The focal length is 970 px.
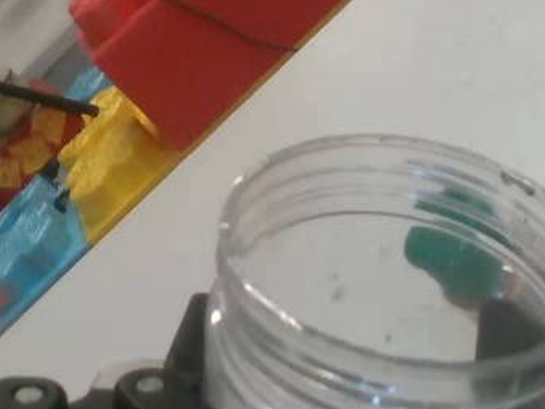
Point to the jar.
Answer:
(405, 293)

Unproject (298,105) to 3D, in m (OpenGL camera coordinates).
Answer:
(0.019, 0.074, -0.730)

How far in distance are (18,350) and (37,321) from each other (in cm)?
2.8

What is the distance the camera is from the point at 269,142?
718 mm

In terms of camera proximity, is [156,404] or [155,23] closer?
[156,404]

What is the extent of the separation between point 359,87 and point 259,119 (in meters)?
0.099

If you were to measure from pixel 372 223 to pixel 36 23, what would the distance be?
1411 mm

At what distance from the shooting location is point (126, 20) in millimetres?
966

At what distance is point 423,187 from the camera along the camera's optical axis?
0.619 ft

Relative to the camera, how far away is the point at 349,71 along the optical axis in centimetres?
71.2

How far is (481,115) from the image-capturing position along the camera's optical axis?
57.3 cm

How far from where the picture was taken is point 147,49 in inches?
38.25

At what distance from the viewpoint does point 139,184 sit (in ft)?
3.369

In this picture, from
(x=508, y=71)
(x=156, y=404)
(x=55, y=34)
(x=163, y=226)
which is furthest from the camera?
(x=55, y=34)

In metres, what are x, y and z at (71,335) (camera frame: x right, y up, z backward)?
(-0.148, -0.097, -0.714)

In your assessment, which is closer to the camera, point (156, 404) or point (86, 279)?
point (156, 404)

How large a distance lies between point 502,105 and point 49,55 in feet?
3.055

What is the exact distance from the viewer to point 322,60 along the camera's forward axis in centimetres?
75.3
